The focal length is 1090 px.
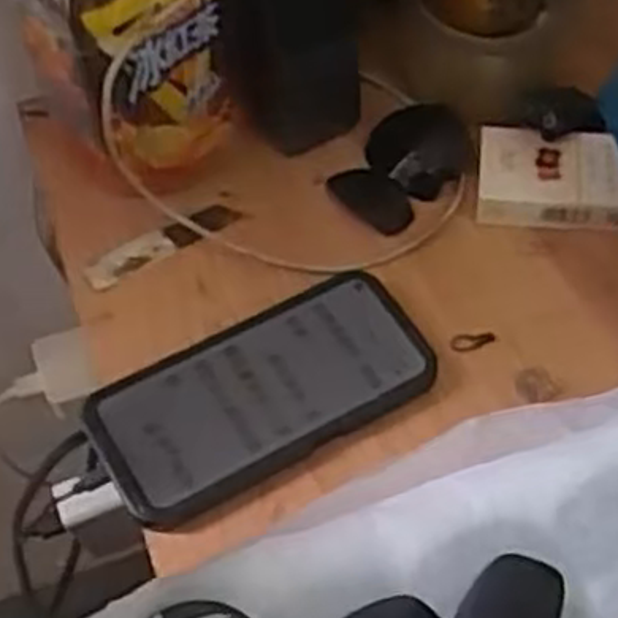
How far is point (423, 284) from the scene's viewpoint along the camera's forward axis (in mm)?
595

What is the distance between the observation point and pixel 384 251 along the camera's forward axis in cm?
61.0

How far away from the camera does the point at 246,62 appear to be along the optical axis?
622 mm

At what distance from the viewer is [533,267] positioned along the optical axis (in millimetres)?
602

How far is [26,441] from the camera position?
0.670 metres

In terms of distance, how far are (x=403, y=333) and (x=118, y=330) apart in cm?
15.4

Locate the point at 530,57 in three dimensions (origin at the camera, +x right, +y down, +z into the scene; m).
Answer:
(0.130, -0.146, 0.642)

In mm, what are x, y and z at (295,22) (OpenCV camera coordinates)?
(-5, -152, 611)

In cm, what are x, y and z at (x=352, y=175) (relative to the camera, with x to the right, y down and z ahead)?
(2.7, -7.7, 65.1)

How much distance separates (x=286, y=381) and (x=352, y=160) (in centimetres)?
16.7

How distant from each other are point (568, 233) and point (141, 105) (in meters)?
0.239

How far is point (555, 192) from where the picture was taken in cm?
60.6

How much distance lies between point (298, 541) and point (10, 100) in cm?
42.6

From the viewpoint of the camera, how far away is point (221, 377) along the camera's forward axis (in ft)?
1.829

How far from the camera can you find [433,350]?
0.570 metres

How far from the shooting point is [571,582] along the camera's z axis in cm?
36.6
